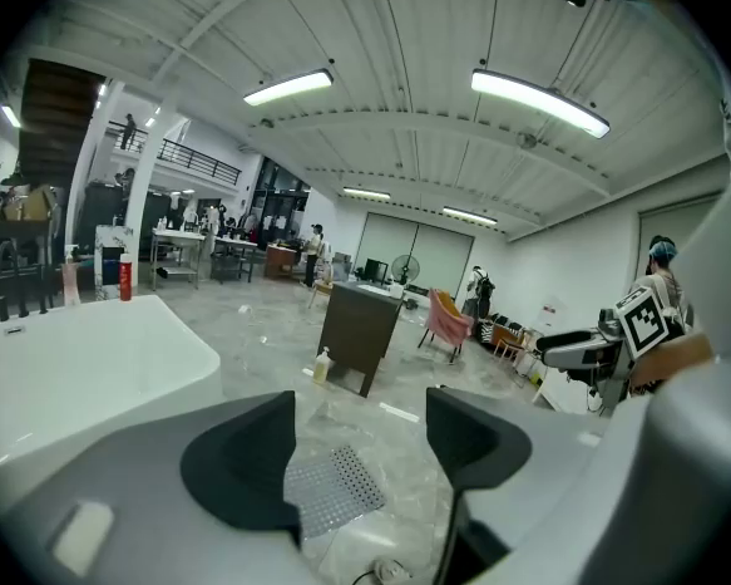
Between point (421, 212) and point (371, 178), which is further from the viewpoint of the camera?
point (421, 212)

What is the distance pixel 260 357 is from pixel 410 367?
1.51 m

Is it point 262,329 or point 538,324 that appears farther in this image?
point 538,324

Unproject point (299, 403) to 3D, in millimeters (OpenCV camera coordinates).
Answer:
(-427, 713, 1073)

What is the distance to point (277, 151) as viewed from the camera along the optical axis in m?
3.23

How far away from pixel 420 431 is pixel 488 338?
9.843 feet

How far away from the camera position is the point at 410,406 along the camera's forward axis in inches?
52.18

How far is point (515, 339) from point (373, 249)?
4046mm

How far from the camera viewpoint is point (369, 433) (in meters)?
0.98

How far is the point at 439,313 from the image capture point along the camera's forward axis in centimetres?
244.1

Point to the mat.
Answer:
(335, 490)

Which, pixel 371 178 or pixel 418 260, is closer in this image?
pixel 371 178

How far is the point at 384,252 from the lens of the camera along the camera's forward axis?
17.100 ft

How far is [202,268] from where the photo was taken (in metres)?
2.92

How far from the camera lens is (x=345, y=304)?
1272mm

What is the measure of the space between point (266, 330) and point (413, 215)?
15.219 feet

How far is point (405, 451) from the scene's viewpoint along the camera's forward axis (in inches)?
35.39

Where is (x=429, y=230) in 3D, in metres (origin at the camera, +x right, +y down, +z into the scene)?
(1.732, -1.695, 4.913)
